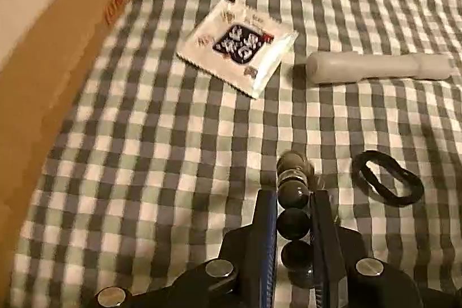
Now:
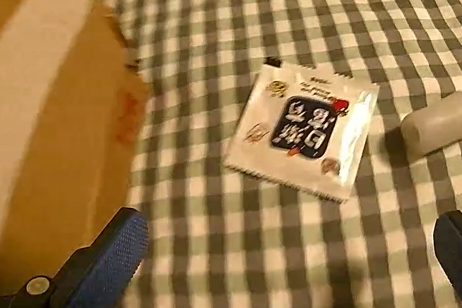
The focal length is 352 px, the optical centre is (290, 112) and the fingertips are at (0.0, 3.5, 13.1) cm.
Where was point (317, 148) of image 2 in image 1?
[244, 59]
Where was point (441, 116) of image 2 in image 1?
[336, 62]
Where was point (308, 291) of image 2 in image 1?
[214, 152]
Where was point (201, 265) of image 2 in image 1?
[139, 119]
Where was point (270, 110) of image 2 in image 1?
[218, 27]
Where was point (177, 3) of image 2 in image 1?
out of view
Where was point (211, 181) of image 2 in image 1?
[162, 63]
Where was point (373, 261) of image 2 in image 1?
[265, 142]
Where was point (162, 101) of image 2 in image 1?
[140, 6]
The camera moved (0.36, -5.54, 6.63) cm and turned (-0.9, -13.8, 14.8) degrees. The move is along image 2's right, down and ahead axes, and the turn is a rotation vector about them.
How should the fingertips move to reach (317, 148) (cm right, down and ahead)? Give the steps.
Match in image 1: (244, 59)
Lens distortion: small
With the camera's turn undone = (244, 59) rotated by (0.9, 13.8, -14.8) degrees = (316, 56)
Disparity in y = 56 - 148 = -92 px
Pixels from centre = 56 - 112 = -56 px
Depth = (focal length · move down - pixels from centre · move ahead) / disparity = (352 · (-5.54) - (-56) · 6.63) / (-92) = (-1950.08 - (-371.28)) / (-92) = -1578.8 / (-92) = 17.2 cm
Right of the camera = (x - centre x) · depth / focal length = (317 - 290) · 17.2 / 352 = 1.3 cm
Down from the camera = (y - centre y) · depth / focal length = (148 - 112) · 17.2 / 352 = 1.8 cm
From the fingertips = (right, down, depth) - fingertips = (1.3, 1.8, 17.2) - (0.0, 3.5, 13.1) = (1.3, -1.7, 4.1) cm
Is that point where the fingertips would close? no
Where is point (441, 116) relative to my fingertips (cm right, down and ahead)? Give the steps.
Match in image 1: (336, 62)
Lens distortion: noticeable, but triangulation still works here
With the camera's turn undone = (336, 62) rotated by (0.9, 13.8, -14.8) degrees = (410, 31)
Disparity in y = 31 - 116 = -85 px
Pixels from centre = 31 - 112 = -81 px
Depth = (focal length · move down - pixels from centre · move ahead) / disparity = (352 · (-5.54) - (-81) · 6.63) / (-85) = (-1950.08 - (-537.03)) / (-85) = -1413.05 / (-85) = 16.6 cm
Right of the camera ≈ 7.7 cm
Down from the camera ≈ 0.2 cm
From the fingertips = (right, down, depth) - fingertips = (7.7, 0.2, 16.6) - (0.0, 3.5, 13.1) = (7.7, -3.3, 3.5) cm
Is that point where the fingertips would close? no
